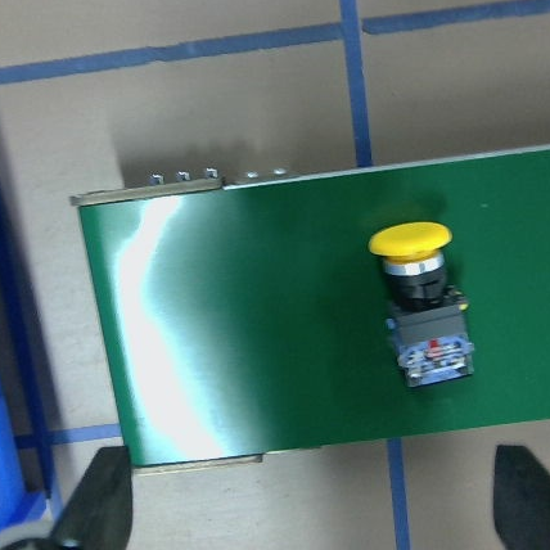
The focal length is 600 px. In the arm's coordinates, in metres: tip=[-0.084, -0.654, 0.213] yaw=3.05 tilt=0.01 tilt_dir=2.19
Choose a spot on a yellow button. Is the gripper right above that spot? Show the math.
Yellow button: at (423, 309)
Spot straight below the gripper: (294, 313)
Gap right in the image: about 0.066 m
Gap up in the image: about 0.004 m
Image right, in the arm's axes = (cos(yaw), sin(yaw)) = (cos(3.05), sin(3.05)) = (-0.996, 0.091)
Image up, in the arm's axes = (-sin(yaw), cos(yaw)) = (-0.091, -0.996)
Move = gap right * image right + gap up * image up = 0.066 * (-0.996, 0.091) + 0.004 * (-0.091, -0.996) = (-0.066, 0.002) m
Goal = tip + move = (-0.084, -0.654) + (-0.066, 0.002) = (-0.150, -0.652) m
Distance to move = sqrt((-0.066)^2 + 0.002^2) = 0.066 m
Lined up (within 0.02 m)? 0.066 >= 0.02, so no
